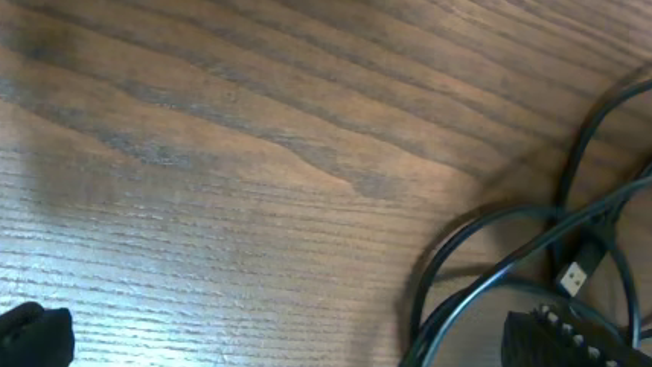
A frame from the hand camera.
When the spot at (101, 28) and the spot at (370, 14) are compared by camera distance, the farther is the spot at (370, 14).
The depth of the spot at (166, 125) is 17 cm.
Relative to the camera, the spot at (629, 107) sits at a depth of 25 cm.
